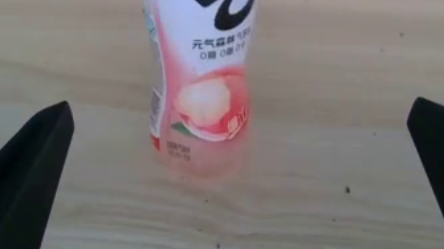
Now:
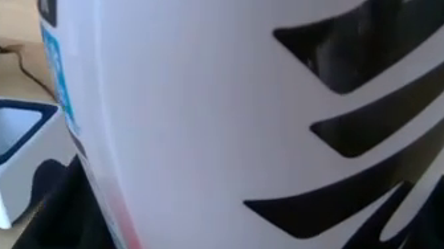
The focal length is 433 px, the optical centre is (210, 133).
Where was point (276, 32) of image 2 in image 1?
moved
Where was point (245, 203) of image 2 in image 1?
moved
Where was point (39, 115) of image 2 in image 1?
out of view
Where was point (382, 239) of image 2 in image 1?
on the gripper
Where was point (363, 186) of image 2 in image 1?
on the gripper
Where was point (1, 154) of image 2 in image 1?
out of view
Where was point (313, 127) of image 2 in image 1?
moved
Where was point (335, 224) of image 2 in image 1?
on the gripper
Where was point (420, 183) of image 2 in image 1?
on the gripper
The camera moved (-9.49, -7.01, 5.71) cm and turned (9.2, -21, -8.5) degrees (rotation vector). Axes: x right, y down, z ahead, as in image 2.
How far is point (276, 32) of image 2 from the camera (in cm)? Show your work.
Match in image 1: it moved, so can't triangulate
Estimated depth ≈ 5.1 cm
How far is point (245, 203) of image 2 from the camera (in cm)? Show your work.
Match in image 1: it moved, so can't triangulate
Estimated depth ≈ 6.3 cm
